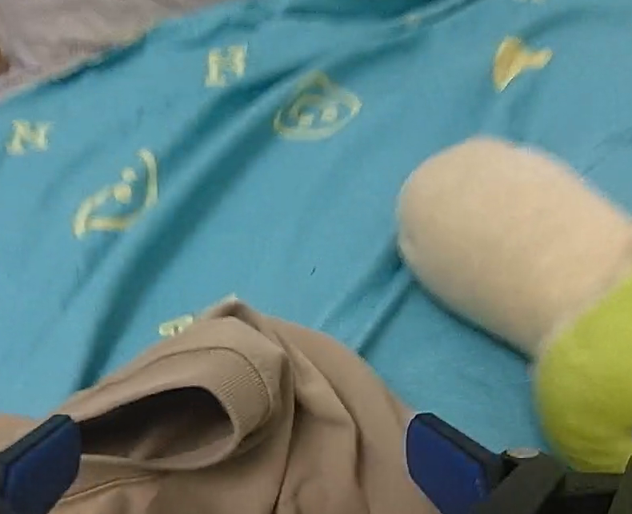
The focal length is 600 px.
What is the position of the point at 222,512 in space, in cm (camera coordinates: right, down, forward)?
(-2.5, 7.2, 15.6)

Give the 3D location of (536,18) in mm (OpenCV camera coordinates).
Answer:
(206, -218, 493)

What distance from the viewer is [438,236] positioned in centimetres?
24.0

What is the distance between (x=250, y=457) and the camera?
166 millimetres

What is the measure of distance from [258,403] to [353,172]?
0.197 m

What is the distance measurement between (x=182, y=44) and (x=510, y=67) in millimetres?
292

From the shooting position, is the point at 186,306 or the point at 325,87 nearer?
the point at 186,306

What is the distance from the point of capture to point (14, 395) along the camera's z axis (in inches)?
9.15

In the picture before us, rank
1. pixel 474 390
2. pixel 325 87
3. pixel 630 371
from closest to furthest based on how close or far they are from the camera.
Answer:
pixel 630 371
pixel 474 390
pixel 325 87

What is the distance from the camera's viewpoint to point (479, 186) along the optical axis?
0.736 feet

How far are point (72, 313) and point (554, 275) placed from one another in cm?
21.1

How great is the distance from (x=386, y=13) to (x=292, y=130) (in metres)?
0.233

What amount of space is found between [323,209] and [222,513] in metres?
0.181

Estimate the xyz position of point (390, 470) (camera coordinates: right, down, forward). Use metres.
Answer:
(0.023, 0.062, 0.166)

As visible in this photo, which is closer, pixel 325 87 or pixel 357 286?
pixel 357 286

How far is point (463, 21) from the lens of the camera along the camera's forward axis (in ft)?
1.653

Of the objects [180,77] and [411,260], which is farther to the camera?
[180,77]

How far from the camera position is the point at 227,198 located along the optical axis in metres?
0.331

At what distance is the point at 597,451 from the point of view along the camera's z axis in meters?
0.172

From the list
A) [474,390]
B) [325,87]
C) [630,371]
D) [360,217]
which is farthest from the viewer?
[325,87]

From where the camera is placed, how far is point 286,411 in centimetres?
17.2

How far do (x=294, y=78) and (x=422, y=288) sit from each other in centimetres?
22.5

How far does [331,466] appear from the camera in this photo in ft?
0.547
